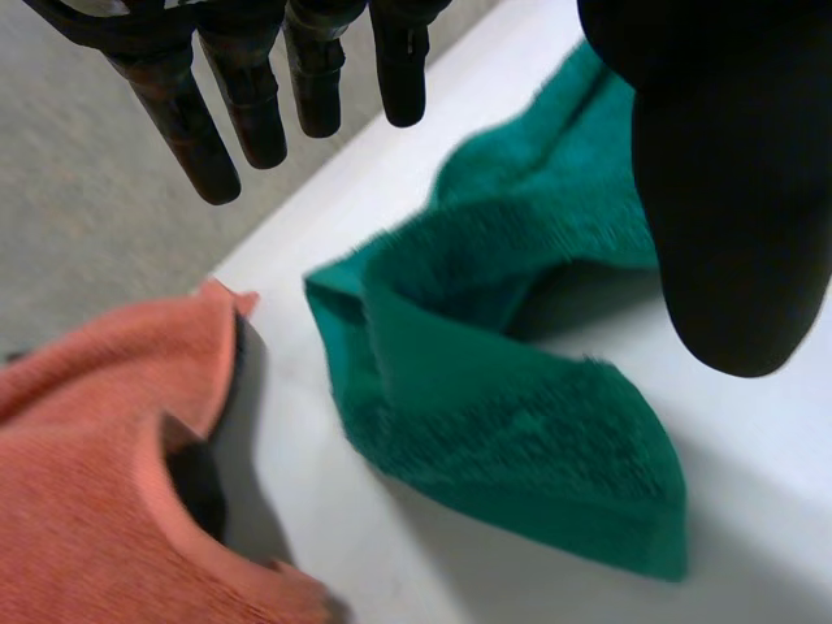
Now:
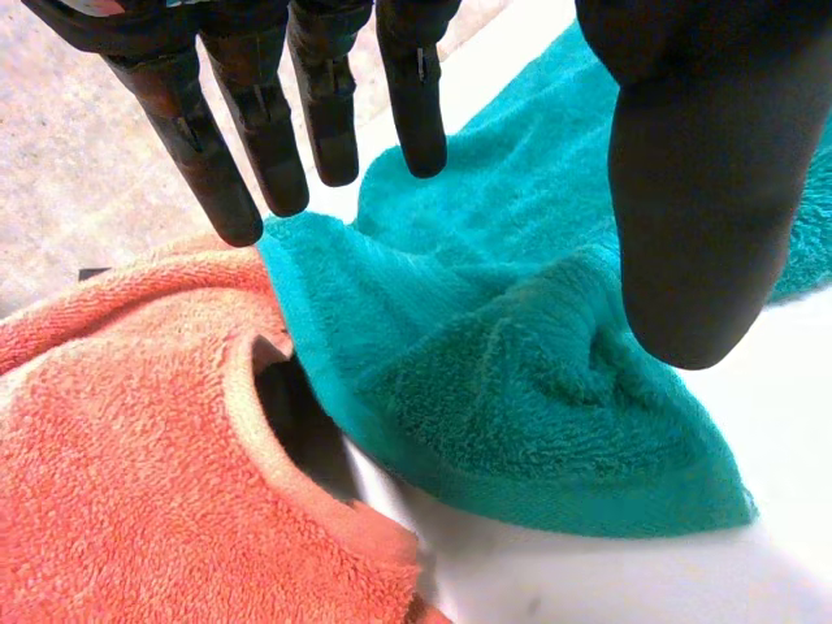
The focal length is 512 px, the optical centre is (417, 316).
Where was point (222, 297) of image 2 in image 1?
[144, 370]
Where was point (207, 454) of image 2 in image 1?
[114, 526]
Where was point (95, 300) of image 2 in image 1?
[12, 387]
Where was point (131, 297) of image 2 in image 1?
[50, 380]
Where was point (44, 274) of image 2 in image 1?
out of view
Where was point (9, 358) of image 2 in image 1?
out of view
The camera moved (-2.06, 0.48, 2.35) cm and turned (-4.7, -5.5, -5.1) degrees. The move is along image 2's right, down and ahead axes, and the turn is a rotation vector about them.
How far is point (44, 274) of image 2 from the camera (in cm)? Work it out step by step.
Same point in image 1: out of view, so can't triangulate
Estimated depth ≈ 59.6 cm
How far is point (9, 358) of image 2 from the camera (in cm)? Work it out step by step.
Same point in image 1: out of view, so can't triangulate
Estimated depth ≈ 22.7 cm
